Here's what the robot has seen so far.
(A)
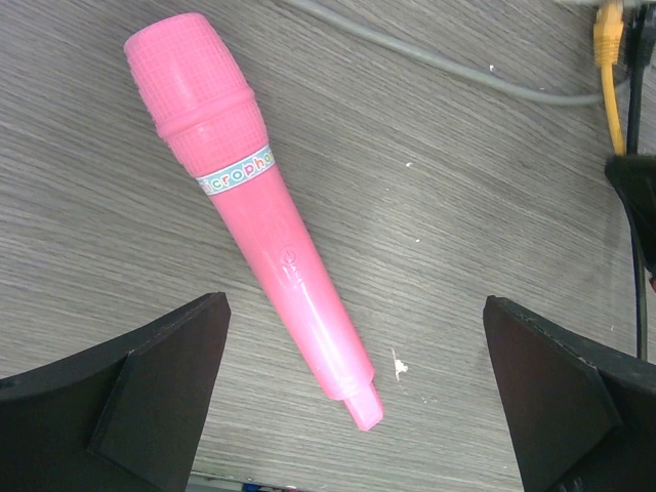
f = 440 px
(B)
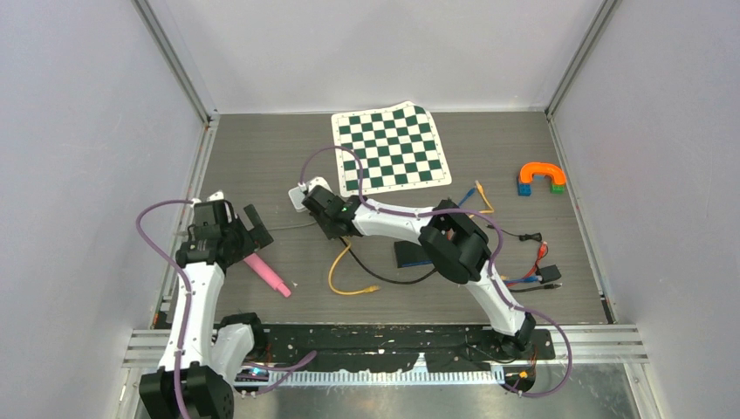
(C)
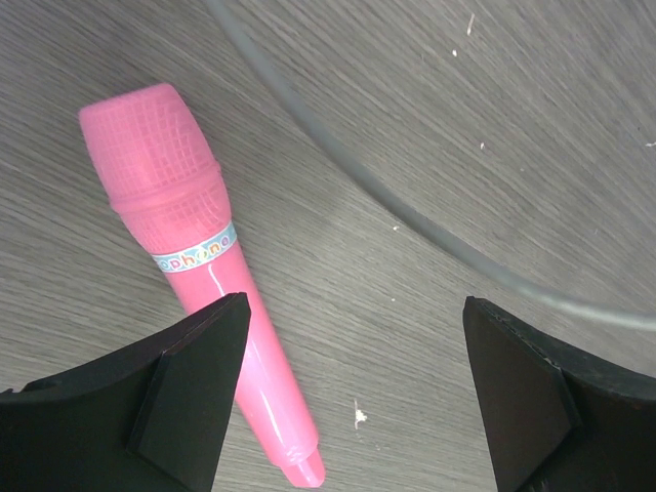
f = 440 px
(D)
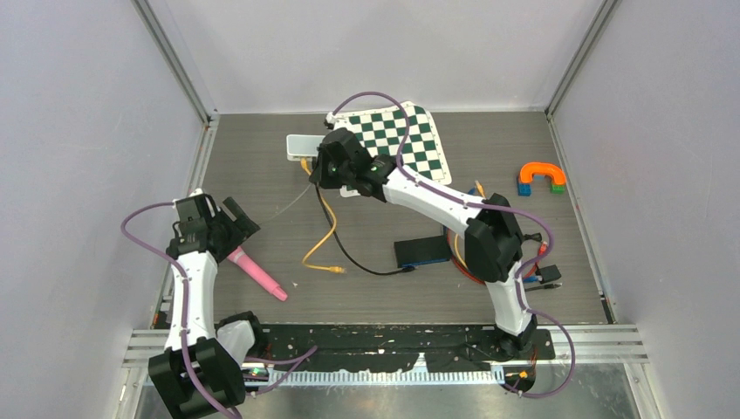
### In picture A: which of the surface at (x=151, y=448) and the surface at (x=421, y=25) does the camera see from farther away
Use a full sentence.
When the surface at (x=151, y=448) and the surface at (x=421, y=25) are compared by camera distance, the farther is the surface at (x=421, y=25).

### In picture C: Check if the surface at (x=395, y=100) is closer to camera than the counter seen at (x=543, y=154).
yes

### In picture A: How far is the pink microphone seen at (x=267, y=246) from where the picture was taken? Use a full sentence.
The pink microphone seen at (x=267, y=246) sits 210 mm from the camera.

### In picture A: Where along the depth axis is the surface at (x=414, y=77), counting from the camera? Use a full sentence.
From the look of it, the surface at (x=414, y=77) is 238 mm from the camera.

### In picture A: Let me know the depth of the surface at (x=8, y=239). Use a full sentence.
Looking through the camera, the surface at (x=8, y=239) is about 221 mm away.

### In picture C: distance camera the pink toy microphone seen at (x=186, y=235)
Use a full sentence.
The estimated depth of the pink toy microphone seen at (x=186, y=235) from the camera is 179 mm.

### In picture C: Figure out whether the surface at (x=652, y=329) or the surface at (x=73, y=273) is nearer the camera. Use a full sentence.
Out of the surface at (x=73, y=273) and the surface at (x=652, y=329), closest to the camera is the surface at (x=73, y=273).

